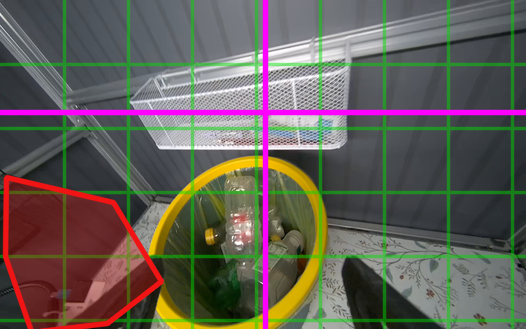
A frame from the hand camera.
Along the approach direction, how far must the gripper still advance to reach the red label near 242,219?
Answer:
approx. 21.3 centimeters
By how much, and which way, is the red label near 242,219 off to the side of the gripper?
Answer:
1.9 centimeters to the left
